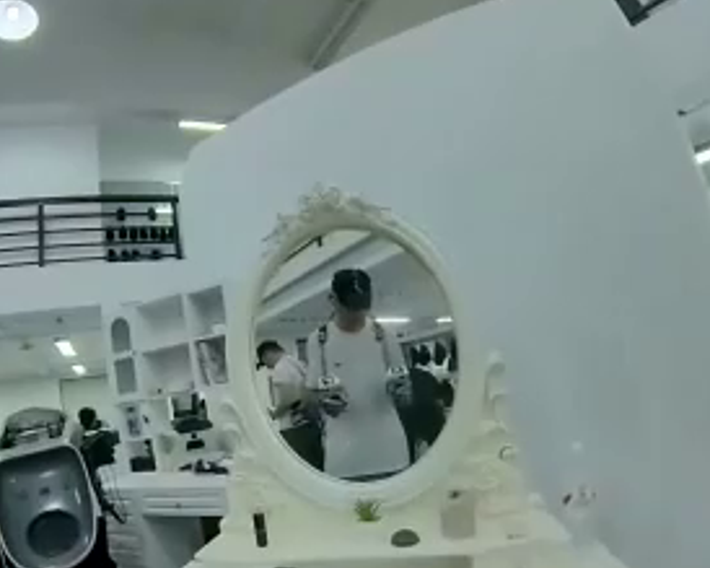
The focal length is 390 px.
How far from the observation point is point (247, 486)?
0.76 m

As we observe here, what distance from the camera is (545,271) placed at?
32.48 inches

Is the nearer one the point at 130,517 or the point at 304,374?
the point at 304,374

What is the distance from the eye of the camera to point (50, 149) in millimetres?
3606

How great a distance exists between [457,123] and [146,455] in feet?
8.10

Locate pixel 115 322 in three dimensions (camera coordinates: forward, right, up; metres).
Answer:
(2.289, -1.579, -0.206)

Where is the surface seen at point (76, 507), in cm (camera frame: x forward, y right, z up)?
(90.9, -88.2, -69.2)

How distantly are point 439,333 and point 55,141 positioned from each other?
4.83 metres

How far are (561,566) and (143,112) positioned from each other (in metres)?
5.55

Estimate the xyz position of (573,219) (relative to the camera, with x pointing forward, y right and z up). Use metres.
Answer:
(0.820, 0.458, 0.146)

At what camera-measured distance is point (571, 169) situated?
0.84 metres

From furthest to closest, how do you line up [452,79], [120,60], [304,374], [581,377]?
[120,60] → [452,79] → [304,374] → [581,377]

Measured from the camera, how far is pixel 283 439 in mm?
814

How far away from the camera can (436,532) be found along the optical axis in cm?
65.8

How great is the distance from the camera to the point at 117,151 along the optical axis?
14.189 ft

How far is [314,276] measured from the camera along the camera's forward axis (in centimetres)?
90.3

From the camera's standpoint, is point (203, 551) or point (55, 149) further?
point (55, 149)

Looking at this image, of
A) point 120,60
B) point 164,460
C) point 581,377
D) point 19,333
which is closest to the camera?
point 581,377

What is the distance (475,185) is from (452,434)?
0.59 meters

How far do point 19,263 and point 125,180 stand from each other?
1.73 meters

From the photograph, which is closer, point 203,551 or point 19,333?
point 203,551

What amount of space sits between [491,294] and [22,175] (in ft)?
15.36

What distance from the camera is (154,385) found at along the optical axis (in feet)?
7.23
